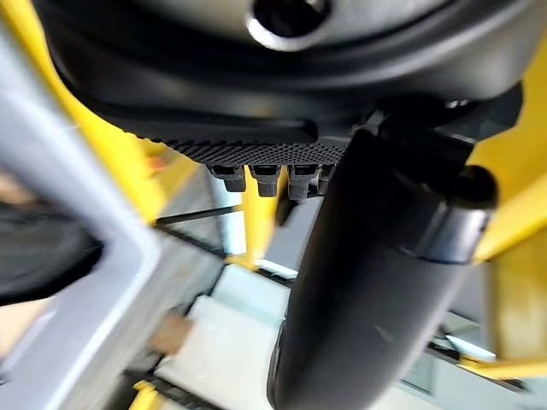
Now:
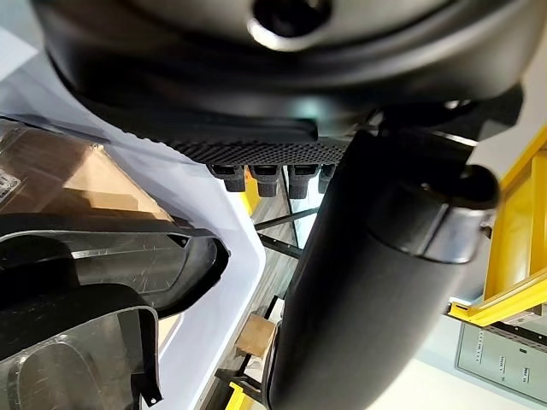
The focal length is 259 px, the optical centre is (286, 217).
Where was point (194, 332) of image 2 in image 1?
[61, 326]
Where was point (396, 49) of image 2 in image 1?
on the gripper
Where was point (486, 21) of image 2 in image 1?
on the gripper
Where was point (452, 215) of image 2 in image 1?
on the gripper
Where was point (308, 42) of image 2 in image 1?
on the gripper
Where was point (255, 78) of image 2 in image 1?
on the gripper
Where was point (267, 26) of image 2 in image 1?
on the gripper
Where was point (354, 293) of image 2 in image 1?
on the gripper
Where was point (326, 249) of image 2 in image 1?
on the gripper
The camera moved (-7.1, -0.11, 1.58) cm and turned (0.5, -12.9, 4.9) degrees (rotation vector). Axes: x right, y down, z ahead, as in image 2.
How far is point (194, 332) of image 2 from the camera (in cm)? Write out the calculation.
Match in image 1: (61, 326)
Lens distortion: small
With the camera's turn undone = (61, 326) rotated by (-0.5, 12.9, -4.9) degrees = (155, 327)
Shift in x = 155 − 194 = -39 px
Pixels from centre = 155 − 286 = -131 px
Depth = (focal length × move right − pixels from centre × move ahead) ÷ shift = (259 × (-7.1) − (-131) × 1.58) ÷ (-39) = (-1838.9 − (-206.98)) ÷ (-39) = -1631.92 ÷ (-39) = 41.8 cm
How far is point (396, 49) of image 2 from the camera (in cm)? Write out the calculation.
Match in image 1: it moves with the camera, so can't triangulate
Depth ≈ 4.1 cm
